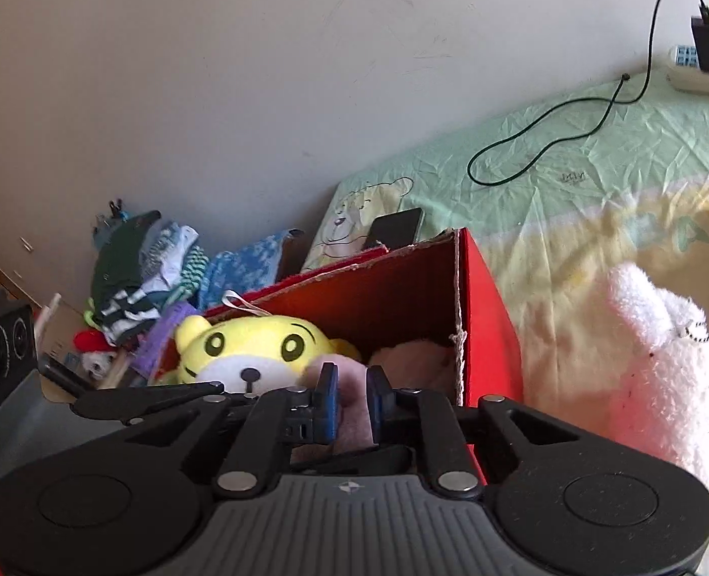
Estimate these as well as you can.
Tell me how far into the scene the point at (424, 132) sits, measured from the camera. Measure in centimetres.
Close to 55.5 centimetres.
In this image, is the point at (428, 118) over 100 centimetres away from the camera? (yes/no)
No.
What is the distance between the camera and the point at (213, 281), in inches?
The point at (213, 281) sits about 29.3 inches away.
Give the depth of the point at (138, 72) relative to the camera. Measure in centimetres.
About 53.8 centimetres from the camera.
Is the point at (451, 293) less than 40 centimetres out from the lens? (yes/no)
Yes.
